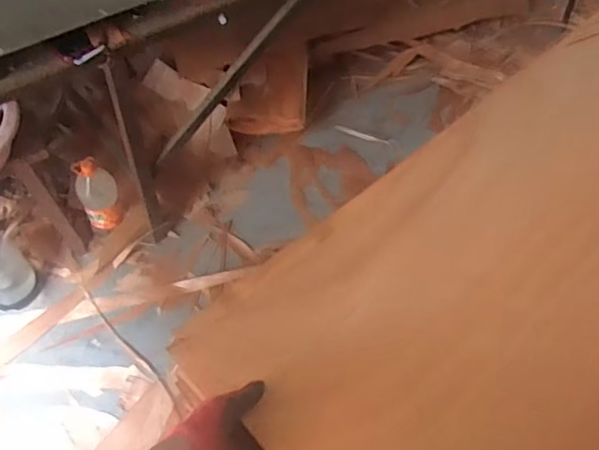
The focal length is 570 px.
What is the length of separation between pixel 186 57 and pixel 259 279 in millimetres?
1151

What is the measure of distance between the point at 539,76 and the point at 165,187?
1133mm

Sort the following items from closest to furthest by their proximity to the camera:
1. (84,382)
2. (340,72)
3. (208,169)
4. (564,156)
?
1. (564,156)
2. (84,382)
3. (208,169)
4. (340,72)

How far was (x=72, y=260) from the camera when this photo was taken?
62.30 inches

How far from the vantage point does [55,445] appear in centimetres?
134.0

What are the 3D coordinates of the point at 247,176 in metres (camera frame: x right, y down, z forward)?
(-0.154, -0.144, 1.712)

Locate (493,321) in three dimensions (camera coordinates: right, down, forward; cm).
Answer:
(23.5, 11.7, 69.5)

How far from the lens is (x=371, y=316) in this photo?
2.432 feet

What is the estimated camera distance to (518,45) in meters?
2.272

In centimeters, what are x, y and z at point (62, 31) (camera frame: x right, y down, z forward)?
(-43.4, -35.3, 104.9)

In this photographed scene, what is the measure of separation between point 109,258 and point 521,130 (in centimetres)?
111.8

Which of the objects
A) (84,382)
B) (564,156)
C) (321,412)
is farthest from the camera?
(84,382)

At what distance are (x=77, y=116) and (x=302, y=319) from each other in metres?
1.280

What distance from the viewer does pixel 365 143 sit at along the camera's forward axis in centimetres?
197.6

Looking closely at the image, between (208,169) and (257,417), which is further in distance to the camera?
(208,169)

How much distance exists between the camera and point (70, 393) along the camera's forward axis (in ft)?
4.507

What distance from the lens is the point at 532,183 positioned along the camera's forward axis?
816 mm

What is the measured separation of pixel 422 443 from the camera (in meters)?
0.593

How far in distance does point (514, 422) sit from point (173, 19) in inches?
39.40

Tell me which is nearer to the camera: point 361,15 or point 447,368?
point 447,368

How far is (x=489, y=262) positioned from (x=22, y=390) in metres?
1.176

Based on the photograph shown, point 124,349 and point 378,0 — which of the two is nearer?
point 124,349

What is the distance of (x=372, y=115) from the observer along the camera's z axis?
203.4cm
